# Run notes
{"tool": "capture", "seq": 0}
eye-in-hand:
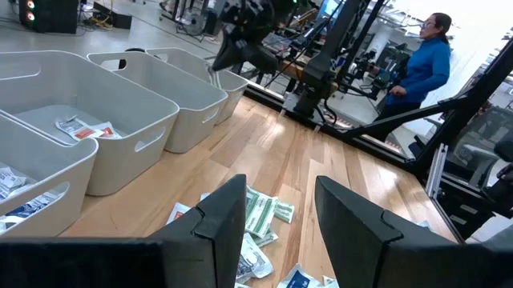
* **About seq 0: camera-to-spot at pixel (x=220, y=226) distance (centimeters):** 7
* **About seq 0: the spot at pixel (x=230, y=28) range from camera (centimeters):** 47
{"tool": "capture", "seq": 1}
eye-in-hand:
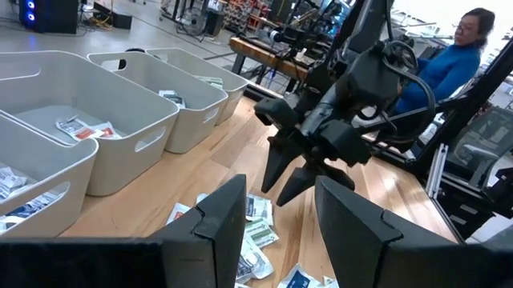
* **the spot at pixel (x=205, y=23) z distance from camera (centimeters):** 410
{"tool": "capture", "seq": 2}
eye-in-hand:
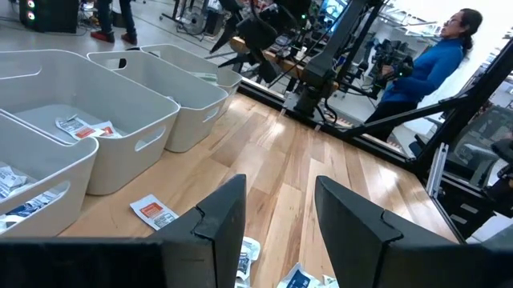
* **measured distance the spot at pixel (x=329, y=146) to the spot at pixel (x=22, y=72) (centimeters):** 60
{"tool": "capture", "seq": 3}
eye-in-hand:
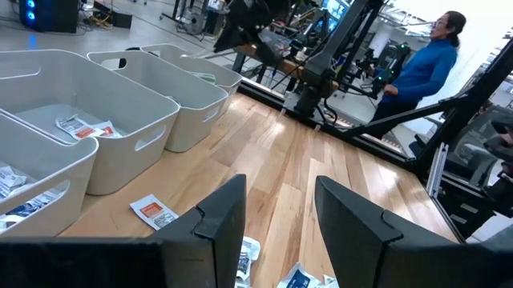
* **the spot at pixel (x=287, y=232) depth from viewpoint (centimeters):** 34
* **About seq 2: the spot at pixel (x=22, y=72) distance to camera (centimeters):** 32
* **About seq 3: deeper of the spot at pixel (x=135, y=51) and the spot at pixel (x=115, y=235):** spot at pixel (x=135, y=51)
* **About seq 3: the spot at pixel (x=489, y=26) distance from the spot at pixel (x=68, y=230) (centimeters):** 391
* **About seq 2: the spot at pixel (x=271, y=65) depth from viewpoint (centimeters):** 51
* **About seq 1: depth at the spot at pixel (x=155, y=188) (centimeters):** 33
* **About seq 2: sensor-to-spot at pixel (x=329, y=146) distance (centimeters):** 67
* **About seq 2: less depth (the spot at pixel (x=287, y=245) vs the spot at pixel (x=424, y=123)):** spot at pixel (x=287, y=245)
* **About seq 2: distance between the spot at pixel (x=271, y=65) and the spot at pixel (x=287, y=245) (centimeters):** 34
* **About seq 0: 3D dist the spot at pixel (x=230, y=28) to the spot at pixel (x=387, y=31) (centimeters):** 299
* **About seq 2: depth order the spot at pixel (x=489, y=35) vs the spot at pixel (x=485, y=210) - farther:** spot at pixel (x=489, y=35)
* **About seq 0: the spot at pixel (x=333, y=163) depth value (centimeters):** 59
